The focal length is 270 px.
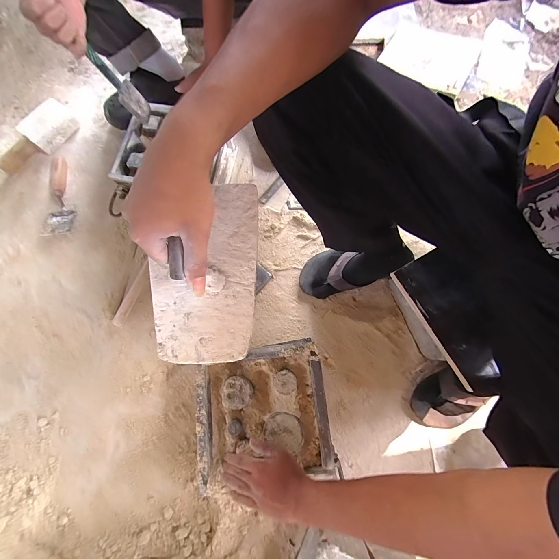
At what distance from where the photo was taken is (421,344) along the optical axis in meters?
0.597

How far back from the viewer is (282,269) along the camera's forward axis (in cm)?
69.2

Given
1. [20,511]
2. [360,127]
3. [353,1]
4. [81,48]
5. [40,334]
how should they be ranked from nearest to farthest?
[353,1], [360,127], [81,48], [20,511], [40,334]

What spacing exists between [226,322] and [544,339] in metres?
0.359

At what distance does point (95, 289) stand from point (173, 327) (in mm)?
470

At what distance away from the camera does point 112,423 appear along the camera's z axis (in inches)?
23.82

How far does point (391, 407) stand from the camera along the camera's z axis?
0.602m

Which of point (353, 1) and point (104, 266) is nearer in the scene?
point (353, 1)

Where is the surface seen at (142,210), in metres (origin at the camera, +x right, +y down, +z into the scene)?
(-0.114, -0.058, 0.224)

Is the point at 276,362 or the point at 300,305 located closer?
the point at 276,362

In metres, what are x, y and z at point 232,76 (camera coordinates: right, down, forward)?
(-0.036, -0.156, 0.206)

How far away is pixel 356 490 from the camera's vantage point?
12.92 inches

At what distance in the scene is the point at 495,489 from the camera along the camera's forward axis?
221 millimetres

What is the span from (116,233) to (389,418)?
826mm

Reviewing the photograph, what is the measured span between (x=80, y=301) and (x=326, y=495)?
69.5 centimetres

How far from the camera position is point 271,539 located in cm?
53.9

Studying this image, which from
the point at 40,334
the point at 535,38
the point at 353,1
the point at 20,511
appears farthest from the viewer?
the point at 535,38

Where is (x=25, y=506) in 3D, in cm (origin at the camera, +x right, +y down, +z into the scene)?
(-53.2, 47.7, 56.2)

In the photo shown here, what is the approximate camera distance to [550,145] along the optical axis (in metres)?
0.215

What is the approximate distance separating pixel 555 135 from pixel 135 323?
0.762 m

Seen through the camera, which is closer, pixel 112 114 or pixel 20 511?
pixel 20 511

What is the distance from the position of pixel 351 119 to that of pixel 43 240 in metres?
0.801

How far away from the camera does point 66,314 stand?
678 millimetres
